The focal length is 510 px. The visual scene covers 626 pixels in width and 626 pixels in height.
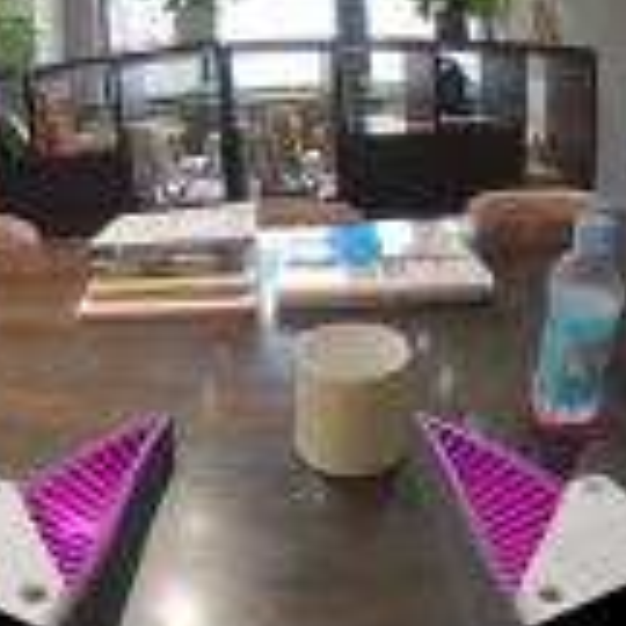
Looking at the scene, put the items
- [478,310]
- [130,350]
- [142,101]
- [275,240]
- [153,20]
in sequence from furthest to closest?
[153,20] > [142,101] > [275,240] > [478,310] > [130,350]

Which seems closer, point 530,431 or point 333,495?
point 333,495

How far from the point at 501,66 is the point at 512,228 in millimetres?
1307

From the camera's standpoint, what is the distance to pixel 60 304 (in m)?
0.664

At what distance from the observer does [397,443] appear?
14.44 inches

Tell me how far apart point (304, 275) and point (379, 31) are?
232.89 inches

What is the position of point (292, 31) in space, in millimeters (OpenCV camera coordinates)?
(-219, -3359, 5444)

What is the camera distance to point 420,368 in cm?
50.1

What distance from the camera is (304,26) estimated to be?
5.424 meters

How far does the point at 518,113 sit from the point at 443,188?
0.454 metres

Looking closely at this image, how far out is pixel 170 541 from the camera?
1.010ft

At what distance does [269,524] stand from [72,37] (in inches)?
262.29

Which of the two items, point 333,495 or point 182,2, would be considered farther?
point 182,2

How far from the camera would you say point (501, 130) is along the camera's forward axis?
5.615ft

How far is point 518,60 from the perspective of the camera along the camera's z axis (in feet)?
5.471

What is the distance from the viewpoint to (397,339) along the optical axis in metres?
0.377

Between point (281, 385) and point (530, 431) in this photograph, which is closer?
point (530, 431)

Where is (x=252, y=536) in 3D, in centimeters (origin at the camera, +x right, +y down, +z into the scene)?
(-3.8, 15.2, 31.6)

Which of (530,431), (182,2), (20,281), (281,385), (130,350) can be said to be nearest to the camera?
(530,431)

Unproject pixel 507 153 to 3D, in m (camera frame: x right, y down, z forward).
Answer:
(0.744, -0.576, 1.755)

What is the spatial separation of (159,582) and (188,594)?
0.020 m

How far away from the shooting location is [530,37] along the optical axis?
5.815ft

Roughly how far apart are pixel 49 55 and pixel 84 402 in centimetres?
618.1
